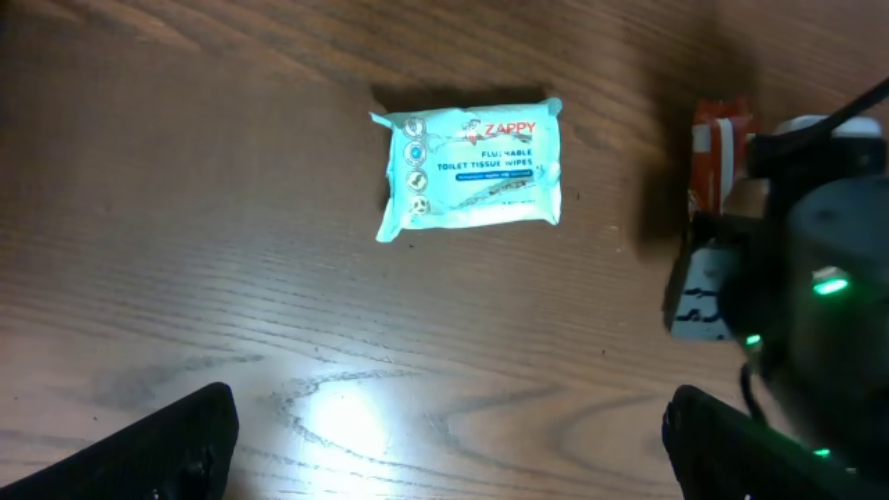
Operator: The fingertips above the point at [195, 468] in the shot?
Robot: yes
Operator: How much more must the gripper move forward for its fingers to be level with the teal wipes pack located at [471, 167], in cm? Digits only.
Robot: 19.8
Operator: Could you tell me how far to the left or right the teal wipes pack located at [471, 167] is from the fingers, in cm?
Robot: 1.5 right
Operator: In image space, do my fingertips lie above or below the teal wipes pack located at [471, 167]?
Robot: below
